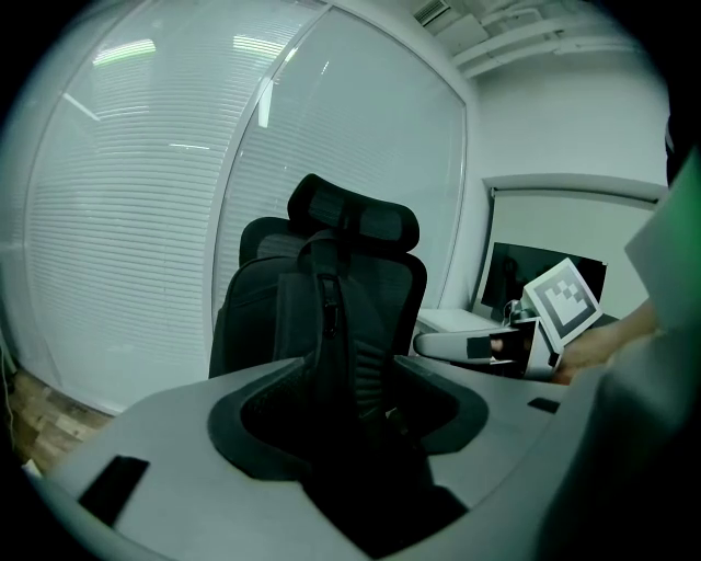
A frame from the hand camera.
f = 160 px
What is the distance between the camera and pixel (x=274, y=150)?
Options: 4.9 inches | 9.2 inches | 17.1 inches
17.1 inches
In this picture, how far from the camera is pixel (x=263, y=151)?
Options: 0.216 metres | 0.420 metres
0.420 metres
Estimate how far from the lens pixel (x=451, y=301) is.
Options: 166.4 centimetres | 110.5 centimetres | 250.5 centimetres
110.5 centimetres
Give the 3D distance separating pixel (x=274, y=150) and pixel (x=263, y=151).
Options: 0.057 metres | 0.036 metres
0.036 metres
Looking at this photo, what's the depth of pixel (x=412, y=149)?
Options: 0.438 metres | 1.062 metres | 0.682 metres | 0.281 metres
0.682 metres
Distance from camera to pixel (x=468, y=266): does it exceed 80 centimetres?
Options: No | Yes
Yes
